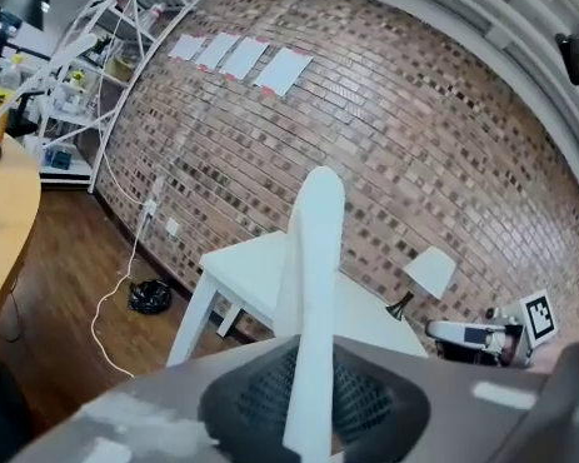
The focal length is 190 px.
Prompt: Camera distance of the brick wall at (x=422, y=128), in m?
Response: About 0.765 meters

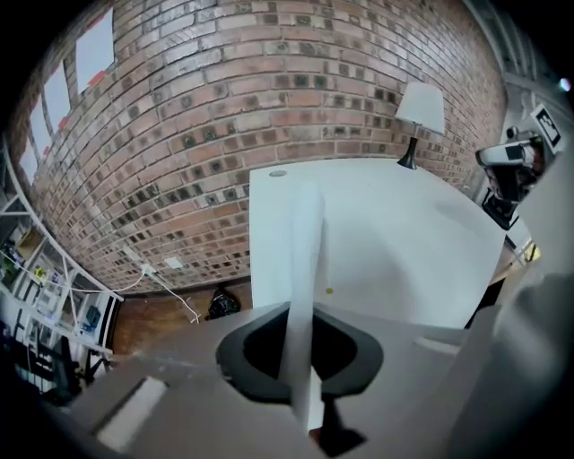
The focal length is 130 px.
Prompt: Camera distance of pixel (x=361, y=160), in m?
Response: About 0.496 meters

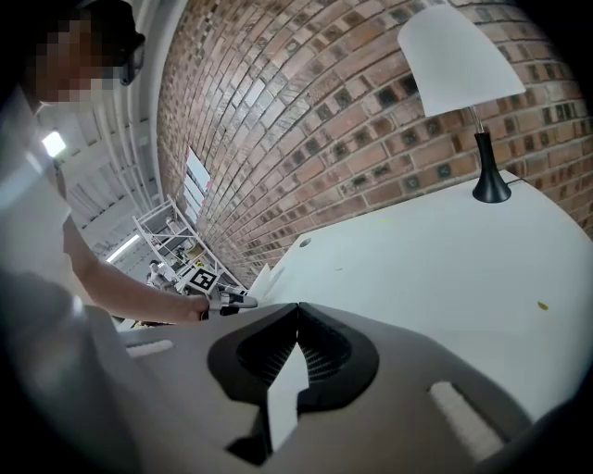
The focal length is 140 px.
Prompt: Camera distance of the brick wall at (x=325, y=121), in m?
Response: About 0.345 meters

